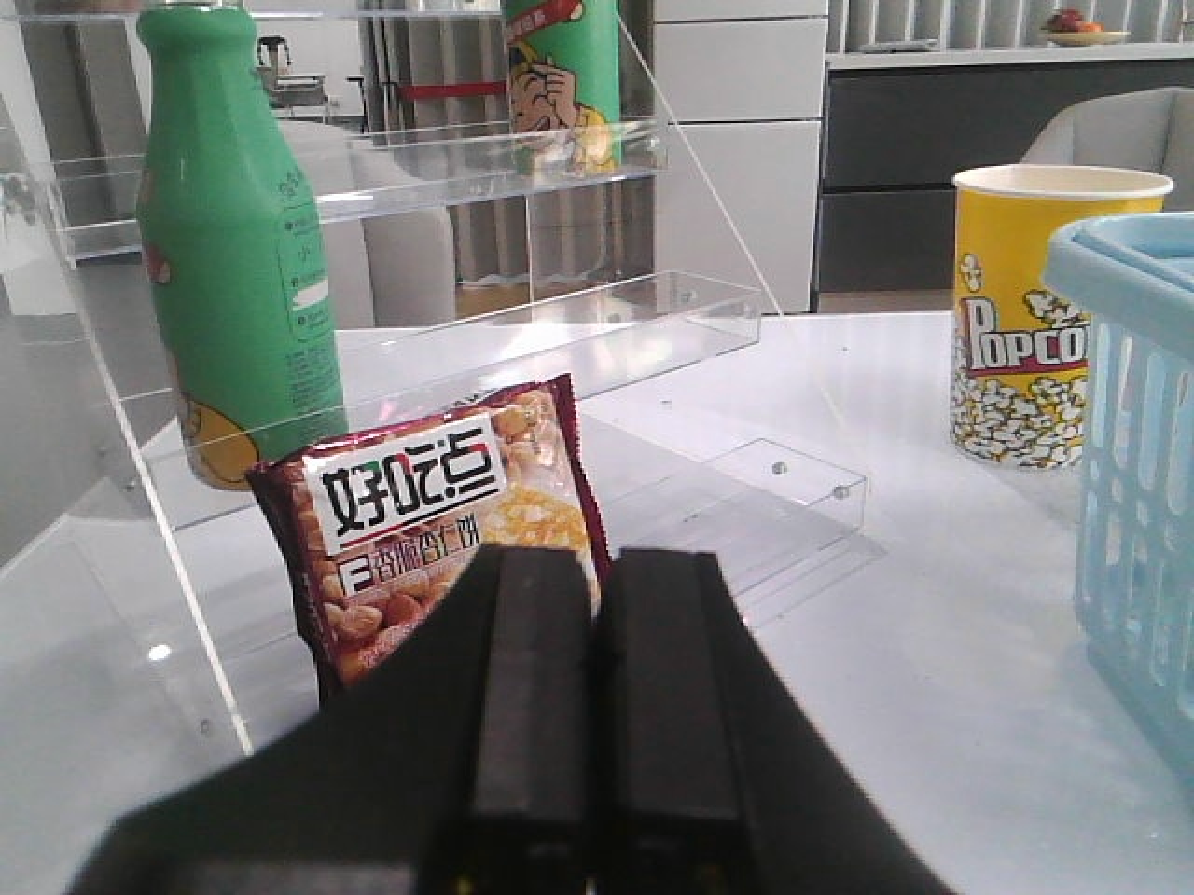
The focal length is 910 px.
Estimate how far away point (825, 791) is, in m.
0.074
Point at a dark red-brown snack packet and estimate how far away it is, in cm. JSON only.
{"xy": [439, 511], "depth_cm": 36.3}
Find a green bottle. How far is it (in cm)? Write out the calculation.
Pixel: (234, 245)
Endpoints: (144, 258), (319, 223)
Span in the image = √((319 − 144)² + (258 − 223)²) = 178 px
Actual span ≈ 6.5 cm
Depth = focal length × actual span / span in the image = 910 × 6.5 / 178 = 33.2 cm
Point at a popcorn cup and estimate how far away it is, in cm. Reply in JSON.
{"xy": [1025, 308], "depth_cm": 54.6}
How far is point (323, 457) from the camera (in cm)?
33.8
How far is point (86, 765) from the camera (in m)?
0.370
